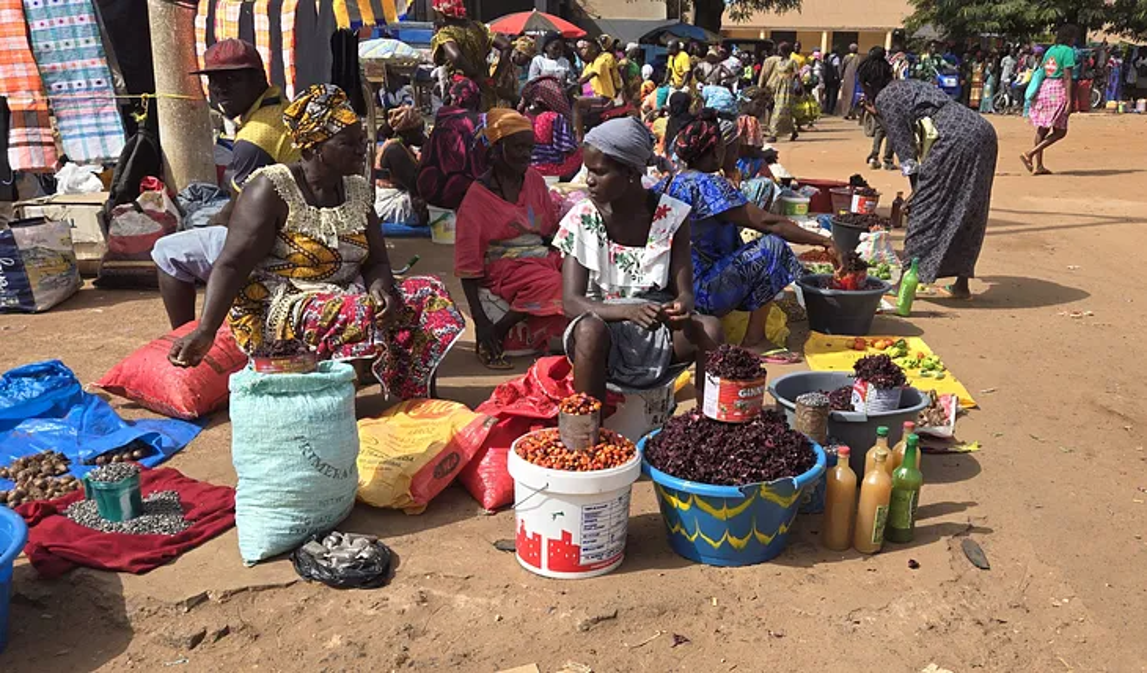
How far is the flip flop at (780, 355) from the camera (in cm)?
541.6
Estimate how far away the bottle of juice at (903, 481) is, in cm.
320.5
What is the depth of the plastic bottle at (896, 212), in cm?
844.9
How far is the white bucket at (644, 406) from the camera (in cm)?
397.7
